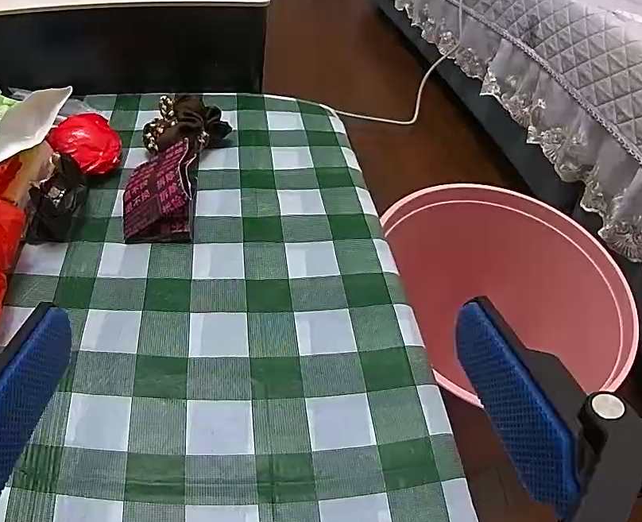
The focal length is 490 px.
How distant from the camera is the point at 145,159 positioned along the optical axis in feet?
1.212

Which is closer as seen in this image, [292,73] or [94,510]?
[94,510]

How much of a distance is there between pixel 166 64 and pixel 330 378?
334 millimetres

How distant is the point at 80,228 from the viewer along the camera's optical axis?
0.308 m

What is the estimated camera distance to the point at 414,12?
4.051ft

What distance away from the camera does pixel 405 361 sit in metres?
0.272

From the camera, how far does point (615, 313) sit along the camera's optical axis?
1.262ft

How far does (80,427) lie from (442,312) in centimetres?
42.2

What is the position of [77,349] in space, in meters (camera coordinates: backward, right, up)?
(-0.244, -0.132, -0.053)

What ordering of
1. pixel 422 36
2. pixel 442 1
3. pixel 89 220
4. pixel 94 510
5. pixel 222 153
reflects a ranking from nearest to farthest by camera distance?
1. pixel 94 510
2. pixel 89 220
3. pixel 222 153
4. pixel 442 1
5. pixel 422 36

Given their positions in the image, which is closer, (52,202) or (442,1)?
(52,202)

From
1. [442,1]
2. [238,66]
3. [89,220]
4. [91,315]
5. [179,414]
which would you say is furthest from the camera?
[442,1]

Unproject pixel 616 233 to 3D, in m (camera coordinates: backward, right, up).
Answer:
(-0.622, 0.435, 0.021)

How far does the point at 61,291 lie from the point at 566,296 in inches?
17.56

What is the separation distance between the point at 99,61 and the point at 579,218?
745 mm

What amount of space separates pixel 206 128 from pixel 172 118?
0.098 feet

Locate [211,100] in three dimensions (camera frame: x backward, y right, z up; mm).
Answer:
(-441, -104, 153)

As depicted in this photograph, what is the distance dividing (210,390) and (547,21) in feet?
2.664

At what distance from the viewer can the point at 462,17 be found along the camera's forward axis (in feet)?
3.278

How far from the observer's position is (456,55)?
1046 mm

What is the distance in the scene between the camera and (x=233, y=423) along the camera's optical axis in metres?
0.233

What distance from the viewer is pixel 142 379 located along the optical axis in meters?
0.241
